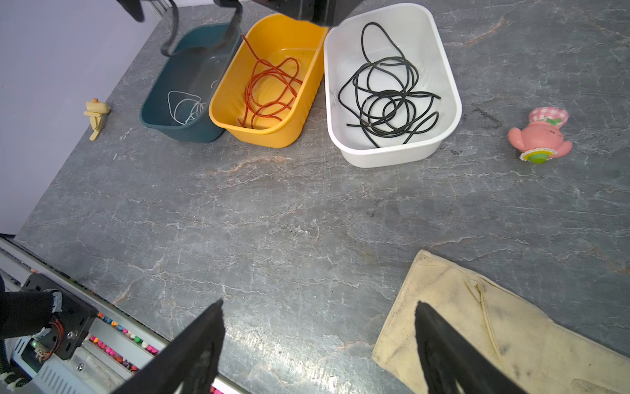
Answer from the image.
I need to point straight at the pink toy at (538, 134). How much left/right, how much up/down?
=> 261 millimeters right / 25 millimeters up
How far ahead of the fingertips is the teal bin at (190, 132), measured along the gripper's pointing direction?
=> 332 millimeters
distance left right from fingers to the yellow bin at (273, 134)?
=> 65 millimeters left
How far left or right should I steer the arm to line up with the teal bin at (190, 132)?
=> 221 millimeters left
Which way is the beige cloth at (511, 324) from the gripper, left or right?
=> right
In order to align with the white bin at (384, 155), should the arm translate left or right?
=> right
